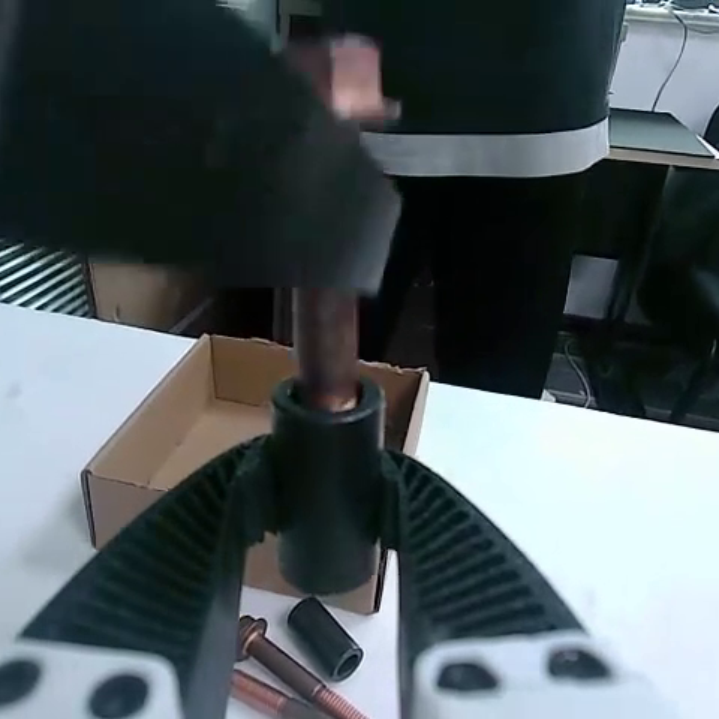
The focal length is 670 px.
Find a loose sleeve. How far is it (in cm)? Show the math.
Position in the image: (325, 638)
Edges: (295, 607), (352, 672)
Size in the image = √((352 − 295)² + (672 − 607)²) = 86 px
True size ≈ 3.7 cm
Depth = focal length × true size / size in the image = 670 × 3.7 / 86 = 28.8 cm
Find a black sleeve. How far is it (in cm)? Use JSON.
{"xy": [328, 489], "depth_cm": 12.1}
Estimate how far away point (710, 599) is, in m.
0.346
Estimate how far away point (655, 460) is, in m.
0.446
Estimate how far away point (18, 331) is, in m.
0.535
